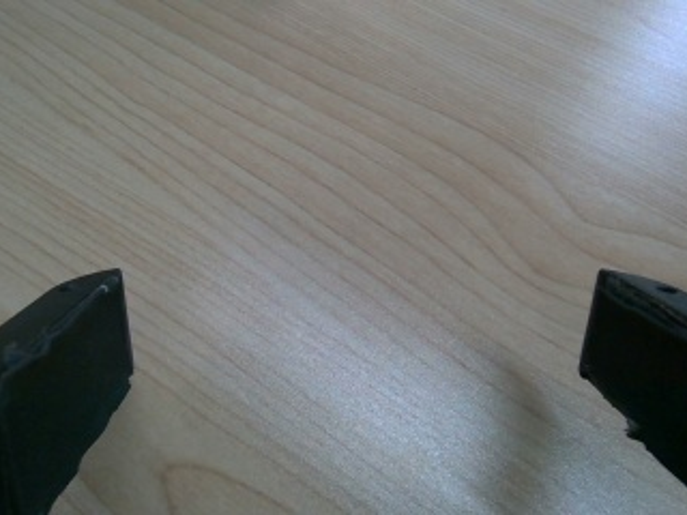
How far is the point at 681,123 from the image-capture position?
0.164m

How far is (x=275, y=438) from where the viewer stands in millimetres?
104

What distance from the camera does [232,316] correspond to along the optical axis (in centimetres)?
11.8

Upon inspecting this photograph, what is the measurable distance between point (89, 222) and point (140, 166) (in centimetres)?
2.4

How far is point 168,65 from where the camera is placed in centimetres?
16.6

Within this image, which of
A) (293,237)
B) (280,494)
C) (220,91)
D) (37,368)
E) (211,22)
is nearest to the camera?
(37,368)

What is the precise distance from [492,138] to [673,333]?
102 millimetres

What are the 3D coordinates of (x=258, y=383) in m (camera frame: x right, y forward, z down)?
(-0.020, 0.110, 0.030)

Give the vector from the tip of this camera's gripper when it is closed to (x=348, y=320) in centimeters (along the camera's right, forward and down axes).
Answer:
(0.0, 0.7, 1.0)

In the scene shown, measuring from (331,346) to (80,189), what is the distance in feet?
0.293

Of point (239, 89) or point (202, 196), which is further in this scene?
point (239, 89)

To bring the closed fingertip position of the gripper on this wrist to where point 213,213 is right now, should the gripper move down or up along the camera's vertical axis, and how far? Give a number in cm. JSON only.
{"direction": "up", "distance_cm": 1.9}

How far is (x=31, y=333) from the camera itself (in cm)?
6.2

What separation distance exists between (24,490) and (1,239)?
3.66 inches

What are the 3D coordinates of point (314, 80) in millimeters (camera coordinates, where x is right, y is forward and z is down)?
(-11, 165, -63)

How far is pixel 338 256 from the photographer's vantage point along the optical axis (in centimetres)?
12.9

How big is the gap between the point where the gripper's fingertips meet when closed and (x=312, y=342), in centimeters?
1.8

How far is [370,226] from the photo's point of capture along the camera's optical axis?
0.442 ft

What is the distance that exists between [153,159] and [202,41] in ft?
0.199

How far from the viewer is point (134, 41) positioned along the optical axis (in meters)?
0.172

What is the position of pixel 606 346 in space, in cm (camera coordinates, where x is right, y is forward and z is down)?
(4.3, 7.9, 1.5)

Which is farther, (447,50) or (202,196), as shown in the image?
(447,50)

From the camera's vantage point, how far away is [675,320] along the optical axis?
0.219 ft

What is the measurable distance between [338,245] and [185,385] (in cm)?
5.4

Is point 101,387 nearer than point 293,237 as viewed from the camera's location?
Yes

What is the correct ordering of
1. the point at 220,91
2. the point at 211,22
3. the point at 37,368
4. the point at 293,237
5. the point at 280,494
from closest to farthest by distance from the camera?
the point at 37,368, the point at 280,494, the point at 293,237, the point at 220,91, the point at 211,22

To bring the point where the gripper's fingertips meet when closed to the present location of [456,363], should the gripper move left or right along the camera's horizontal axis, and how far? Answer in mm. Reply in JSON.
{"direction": "right", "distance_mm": 26}
